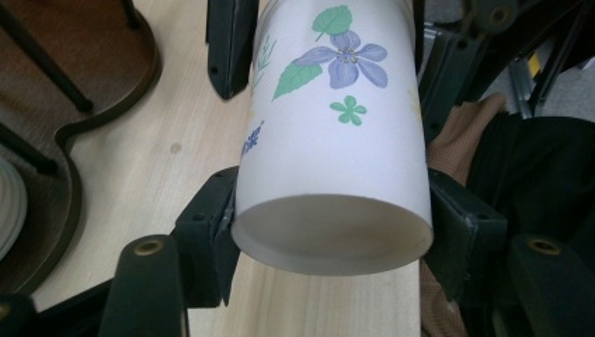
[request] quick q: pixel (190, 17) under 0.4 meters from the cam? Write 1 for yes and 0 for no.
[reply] 1
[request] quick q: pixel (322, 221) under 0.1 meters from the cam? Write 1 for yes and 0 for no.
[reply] 1
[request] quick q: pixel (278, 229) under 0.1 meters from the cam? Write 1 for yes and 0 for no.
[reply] 1
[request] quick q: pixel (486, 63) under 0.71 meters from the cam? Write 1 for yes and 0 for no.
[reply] 1
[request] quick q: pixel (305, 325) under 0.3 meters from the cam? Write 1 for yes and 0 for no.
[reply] 1
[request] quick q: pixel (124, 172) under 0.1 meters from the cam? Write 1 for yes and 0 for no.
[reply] 0
